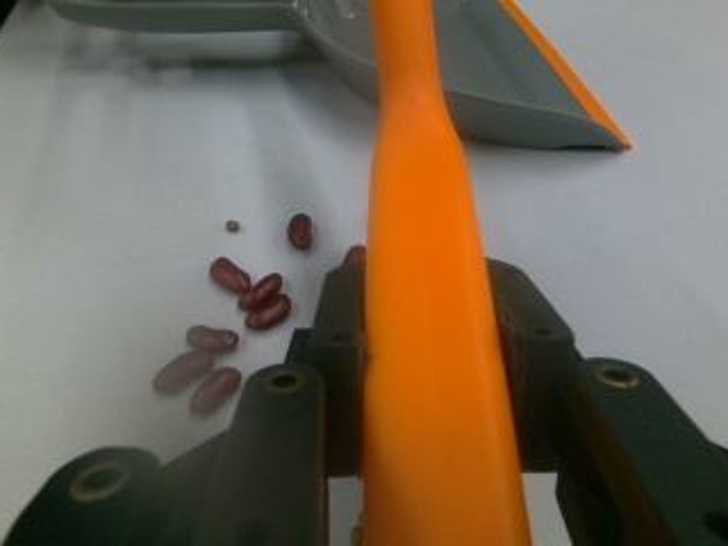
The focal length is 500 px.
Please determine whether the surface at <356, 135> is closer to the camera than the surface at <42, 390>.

No

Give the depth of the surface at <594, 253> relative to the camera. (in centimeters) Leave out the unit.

18.5

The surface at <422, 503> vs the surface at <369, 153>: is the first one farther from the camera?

No

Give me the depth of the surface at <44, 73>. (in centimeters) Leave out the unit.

24.3

